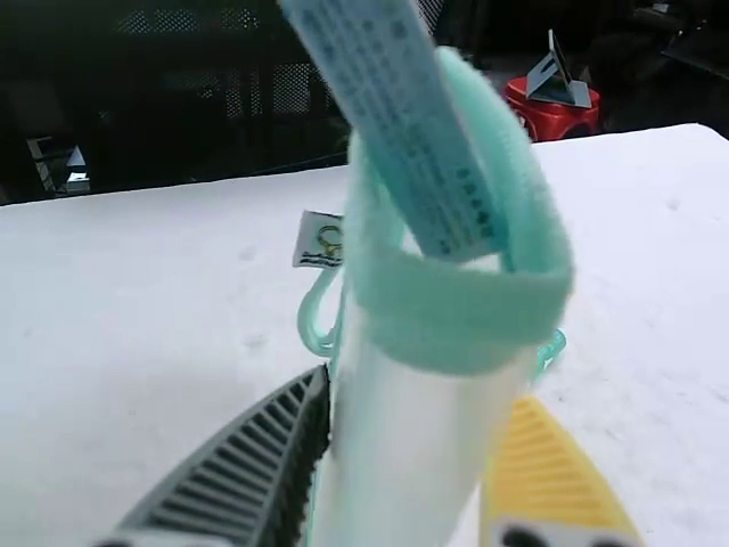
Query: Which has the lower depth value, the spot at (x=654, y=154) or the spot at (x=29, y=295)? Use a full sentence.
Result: Between the spot at (x=654, y=154) and the spot at (x=29, y=295), the lens is nearest to the spot at (x=29, y=295).
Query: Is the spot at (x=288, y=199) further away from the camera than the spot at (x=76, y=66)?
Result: no
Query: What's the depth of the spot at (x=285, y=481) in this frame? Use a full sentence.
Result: The scene depth at the spot at (x=285, y=481) is 9.3 centimetres.
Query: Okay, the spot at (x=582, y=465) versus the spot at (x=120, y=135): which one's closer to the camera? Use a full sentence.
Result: In this photo, of the spot at (x=582, y=465) and the spot at (x=120, y=135), the one closer to the camera is the spot at (x=582, y=465).
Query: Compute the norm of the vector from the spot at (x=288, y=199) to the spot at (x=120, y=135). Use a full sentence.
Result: The 3D distance between the spot at (x=288, y=199) and the spot at (x=120, y=135) comes to 29.0 centimetres.
